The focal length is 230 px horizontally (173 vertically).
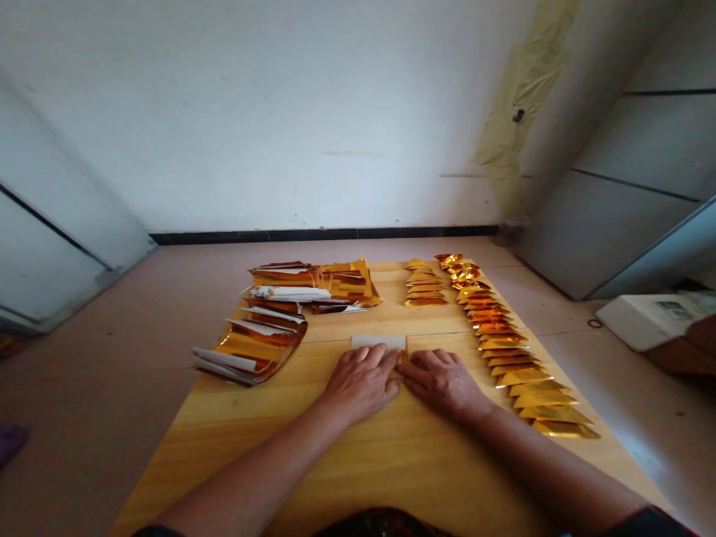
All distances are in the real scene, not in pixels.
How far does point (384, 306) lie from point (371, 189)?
50.09 inches

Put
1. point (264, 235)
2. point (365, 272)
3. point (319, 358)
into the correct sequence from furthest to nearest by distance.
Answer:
point (264, 235), point (365, 272), point (319, 358)

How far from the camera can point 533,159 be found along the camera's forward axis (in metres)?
1.18

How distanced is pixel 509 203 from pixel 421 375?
1.68 meters

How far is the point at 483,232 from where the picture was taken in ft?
5.67

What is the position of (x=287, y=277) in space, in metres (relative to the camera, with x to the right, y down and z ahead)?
(-0.166, 0.029, 0.588)

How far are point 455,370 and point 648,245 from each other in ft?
3.93

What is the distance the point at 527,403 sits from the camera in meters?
0.33

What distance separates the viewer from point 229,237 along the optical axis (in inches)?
70.41

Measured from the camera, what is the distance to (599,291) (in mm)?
1061

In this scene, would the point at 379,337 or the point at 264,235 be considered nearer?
the point at 379,337

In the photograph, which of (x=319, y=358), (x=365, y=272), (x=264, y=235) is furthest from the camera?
(x=264, y=235)

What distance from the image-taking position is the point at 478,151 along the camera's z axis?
129.3 centimetres

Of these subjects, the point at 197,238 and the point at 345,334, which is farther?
the point at 197,238

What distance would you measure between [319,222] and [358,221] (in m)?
0.27

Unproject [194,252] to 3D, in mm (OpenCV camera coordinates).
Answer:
(-1256, -167, 1994)

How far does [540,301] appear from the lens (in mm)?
1179

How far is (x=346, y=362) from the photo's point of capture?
0.38 meters

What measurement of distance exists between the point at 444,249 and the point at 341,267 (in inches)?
45.63

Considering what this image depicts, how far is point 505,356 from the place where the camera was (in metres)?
0.39

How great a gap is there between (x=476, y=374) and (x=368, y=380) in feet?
0.60

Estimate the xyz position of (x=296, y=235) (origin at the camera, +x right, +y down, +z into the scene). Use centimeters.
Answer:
(-44.8, -32.6, 179.4)
